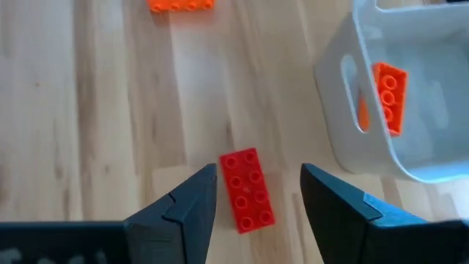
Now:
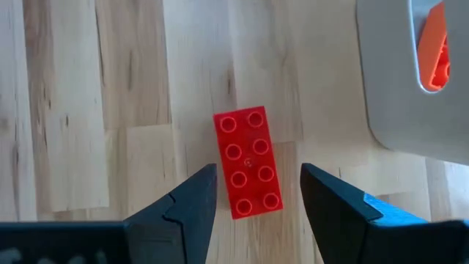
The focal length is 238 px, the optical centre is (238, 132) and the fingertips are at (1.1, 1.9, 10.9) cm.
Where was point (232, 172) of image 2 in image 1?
[236, 197]
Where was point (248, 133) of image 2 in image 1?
[246, 168]
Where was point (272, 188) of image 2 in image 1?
[266, 207]
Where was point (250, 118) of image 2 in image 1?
[246, 157]
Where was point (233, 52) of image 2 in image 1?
[229, 108]
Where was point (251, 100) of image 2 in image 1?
[245, 143]
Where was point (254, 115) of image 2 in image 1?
[249, 154]
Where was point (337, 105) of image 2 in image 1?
[309, 142]
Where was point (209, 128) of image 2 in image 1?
[215, 166]
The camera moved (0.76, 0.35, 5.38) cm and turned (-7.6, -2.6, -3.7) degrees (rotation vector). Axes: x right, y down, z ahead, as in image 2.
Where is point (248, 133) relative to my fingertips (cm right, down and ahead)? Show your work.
Match in image 1: (246, 168)
Lens distortion: small
Corrected for the turn = (246, 168) rotated by (7.6, 2.6, 3.7) degrees = (255, 137)
Shift in x = 255 - 248 = 7 px, too small to triangulate
Estimated depth: about 13.5 cm
Right of the camera = (x - centre x) * depth / focal length = (248 - 238) * 13.5 / 238 = 0.6 cm
Down from the camera = (y - centre y) * depth / focal length = (133 - 132) * 13.5 / 238 = 0.1 cm
Offset = (right, down, depth) - fingertips = (0.6, 0.1, 13.5) - (1.1, 1.9, 10.9) = (-0.5, -1.8, 2.6) cm
Between the fingers? no
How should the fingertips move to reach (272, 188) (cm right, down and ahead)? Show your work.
Match in image 1: (266, 207)
Lens distortion: small
Corrected for the turn = (266, 207) rotated by (7.6, 2.6, 3.7) degrees = (272, 176)
Shift in y = 176 - 188 = -12 px
Pixels from centre = 176 - 132 = 44 px
Depth = (focal length * move down - pixels from centre * move ahead) / shift = (238 * 0.35 - 44 * 5.38) / (-12) = (83.3 - 236.72) / (-12) = -153.42 / (-12) = 12.8 cm
Right of the camera = (x - centre x) * depth / focal length = (272 - 238) * 12.8 / 238 = 1.8 cm
Down from the camera = (y - centre y) * depth / focal length = (188 - 132) * 12.8 / 238 = 3.0 cm
Offset = (right, down, depth) - fingertips = (1.8, 3.0, 12.8) - (1.1, 1.9, 10.9) = (0.7, 1.1, 1.9) cm
Between the fingers? maybe
